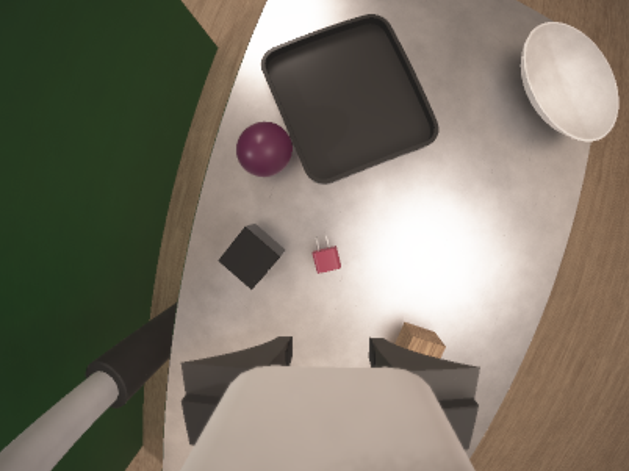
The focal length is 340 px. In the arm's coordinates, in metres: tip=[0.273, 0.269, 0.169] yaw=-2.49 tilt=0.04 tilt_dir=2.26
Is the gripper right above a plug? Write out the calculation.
Plug: at (326, 258)
Going straight down, the gripper lands at: (331, 260)
Offset right in the image ~ -0.007 m
Offset up in the image ~ 0.001 m
Image right, in the arm's axes = (cos(yaw), sin(yaw)) = (cos(-2.49), sin(-2.49)) = (-0.795, -0.606)
Image up, in the arm's axes = (-sin(yaw), cos(yaw)) = (0.606, -0.795)
Move = offset right * image right + offset up * image up = -0.007 * (-0.795, -0.606) + 0.001 * (0.606, -0.795) = (0.006, 0.003) m
Target = tip + move = (0.273, 0.269) + (0.006, 0.003) = (0.279, 0.272) m
Distance to move = sqrt(0.006**2 + 0.003**2) = 0.007 m
Lined up (within 0.02 m)? 0.007 < 0.02, so yes
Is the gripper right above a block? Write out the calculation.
Block: at (251, 255)
Going straight down, the gripper lands at: (331, 260)
Offset right in the image ~ -0.092 m
Offset up in the image ~ 0.010 m
Image right, in the arm's axes = (cos(yaw), sin(yaw)) = (cos(-2.49), sin(-2.49)) = (-0.795, -0.606)
Image up, in the arm's axes = (-sin(yaw), cos(yaw)) = (0.606, -0.795)
Move = offset right * image right + offset up * image up = -0.092 * (-0.795, -0.606) + 0.010 * (0.606, -0.795) = (0.079, 0.048) m
Target = tip + move = (0.273, 0.269) + (0.079, 0.048) = (0.352, 0.317) m
Distance to move = sqrt(0.079**2 + 0.048**2) = 0.092 m
Lined up (within 0.02 m)? 0.092 >= 0.02, so no
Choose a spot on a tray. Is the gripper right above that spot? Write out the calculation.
Tray: at (349, 97)
Going straight down, the gripper lands at: (331, 260)
Offset right in the image ~ 0.021 m
Offset up in the image ~ 0.206 m
Image right, in the arm's axes = (cos(yaw), sin(yaw)) = (cos(-2.49), sin(-2.49)) = (-0.795, -0.606)
Image up, in the arm's axes = (-sin(yaw), cos(yaw)) = (0.606, -0.795)
Move = offset right * image right + offset up * image up = 0.021 * (-0.795, -0.606) + 0.206 * (0.606, -0.795) = (0.108, -0.176) m
Target = tip + move = (0.273, 0.269) + (0.108, -0.176) = (0.381, 0.093) m
Distance to move = sqrt(0.108**2 + (-0.176)**2) = 0.206 m
Lined up (within 0.02 m)? 0.206 >= 0.02, so no
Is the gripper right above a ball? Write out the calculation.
Ball: at (263, 149)
Going straight down, the gripper lands at: (331, 260)
Offset right in the image ~ -0.074 m
Offset up in the image ~ 0.128 m
Image right, in the arm's axes = (cos(yaw), sin(yaw)) = (cos(-2.49), sin(-2.49)) = (-0.795, -0.606)
Image up, in the arm's axes = (-sin(yaw), cos(yaw)) = (0.606, -0.795)
Move = offset right * image right + offset up * image up = -0.074 * (-0.795, -0.606) + 0.128 * (0.606, -0.795) = (0.136, -0.057) m
Target = tip + move = (0.273, 0.269) + (0.136, -0.057) = (0.409, 0.212) m
Distance to move = sqrt(0.136**2 + (-0.057)**2) = 0.147 m
Lined up (within 0.02 m)? 0.147 >= 0.02, so no
